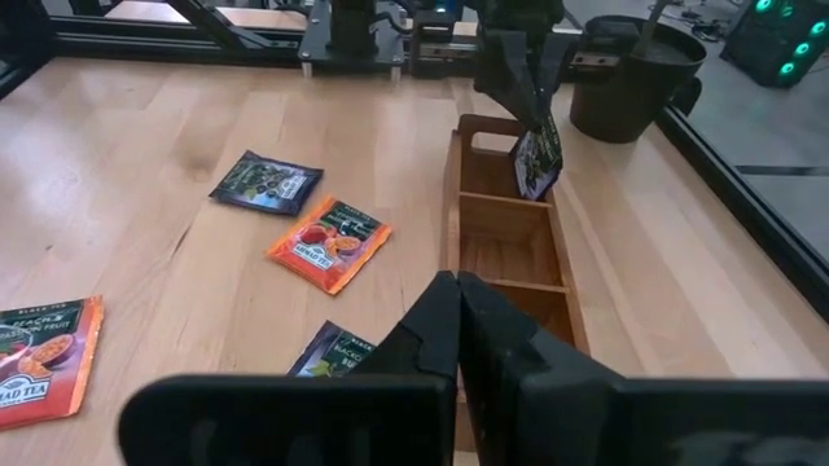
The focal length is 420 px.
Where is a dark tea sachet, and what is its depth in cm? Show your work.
Location: (266, 185)
Edges: (228, 174), (309, 196)
Size in pixels = √((309 - 228)² + (196 - 174)²) = 84 px
True size ≈ 7.6 cm
Distance from the camera = focal length · true size / size in pixels = 420 · 7.6 / 84 = 38.0 cm
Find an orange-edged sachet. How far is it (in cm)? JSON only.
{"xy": [338, 237], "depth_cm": 32.6}
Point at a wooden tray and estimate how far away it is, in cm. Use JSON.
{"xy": [501, 232], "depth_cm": 32.7}
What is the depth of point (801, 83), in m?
2.709
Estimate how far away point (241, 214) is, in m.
0.340
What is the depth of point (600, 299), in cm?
31.2
